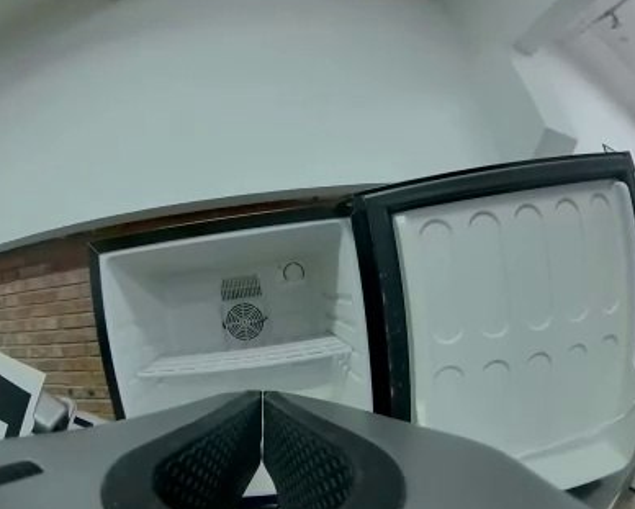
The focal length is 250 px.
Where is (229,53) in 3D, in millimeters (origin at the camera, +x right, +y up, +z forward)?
(-316, 818, 800)

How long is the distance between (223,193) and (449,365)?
729 mm

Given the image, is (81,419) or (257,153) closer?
(81,419)

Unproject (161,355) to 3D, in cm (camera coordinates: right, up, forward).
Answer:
(-31.3, -20.8, 41.5)

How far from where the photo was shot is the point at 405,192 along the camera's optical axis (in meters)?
0.302

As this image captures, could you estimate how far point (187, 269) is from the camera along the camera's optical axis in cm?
45.6

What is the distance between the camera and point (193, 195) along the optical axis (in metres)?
0.713

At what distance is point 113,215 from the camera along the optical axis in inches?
25.14

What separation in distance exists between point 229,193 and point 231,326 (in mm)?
437

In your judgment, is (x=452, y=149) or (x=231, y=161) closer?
(x=231, y=161)

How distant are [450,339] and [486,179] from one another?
0.199m

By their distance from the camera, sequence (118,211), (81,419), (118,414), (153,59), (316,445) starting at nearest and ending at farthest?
1. (316,445)
2. (81,419)
3. (118,414)
4. (118,211)
5. (153,59)

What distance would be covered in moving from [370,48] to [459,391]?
1.323 metres

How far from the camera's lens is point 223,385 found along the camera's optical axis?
49.6cm

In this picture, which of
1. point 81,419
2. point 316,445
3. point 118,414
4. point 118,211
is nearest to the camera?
point 316,445

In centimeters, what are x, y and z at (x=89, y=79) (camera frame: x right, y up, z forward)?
(-91.5, 77.2, 64.7)

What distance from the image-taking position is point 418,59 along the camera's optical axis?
1.044 m

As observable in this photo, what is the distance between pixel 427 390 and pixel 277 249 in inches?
12.99

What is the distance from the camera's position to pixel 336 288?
0.429 metres

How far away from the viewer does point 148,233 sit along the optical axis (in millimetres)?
304

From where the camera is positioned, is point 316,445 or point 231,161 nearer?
point 316,445

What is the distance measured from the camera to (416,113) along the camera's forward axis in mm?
979

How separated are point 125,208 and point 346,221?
729mm
